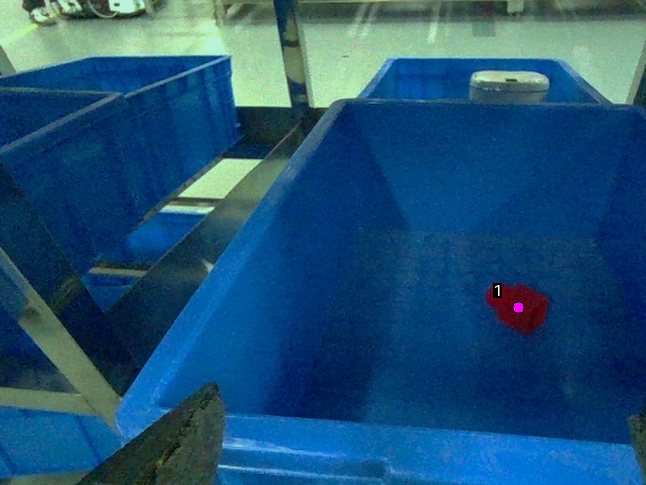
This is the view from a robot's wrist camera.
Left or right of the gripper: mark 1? Mark 1 lies to the gripper's right.
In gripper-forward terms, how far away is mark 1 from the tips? In the gripper's forward direction, the gap from the tips to mark 1 measures 33.5 centimetres.
